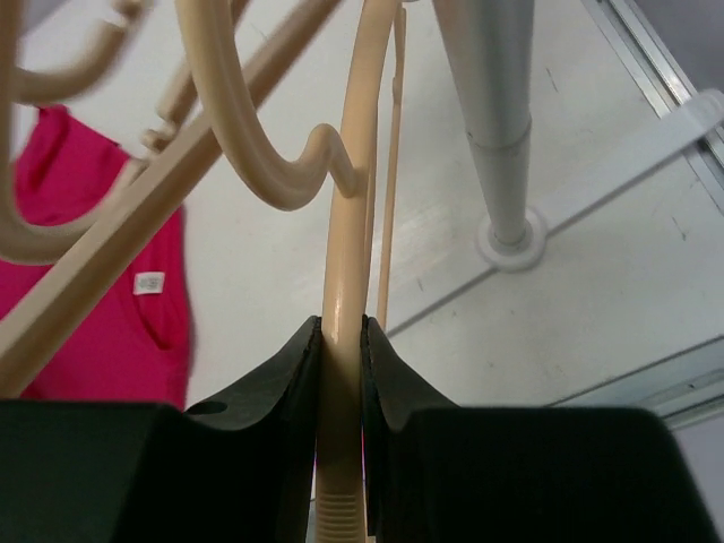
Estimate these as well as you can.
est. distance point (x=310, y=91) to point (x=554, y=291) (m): 0.32
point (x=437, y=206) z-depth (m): 0.42
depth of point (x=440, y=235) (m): 0.42
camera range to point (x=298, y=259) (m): 0.46
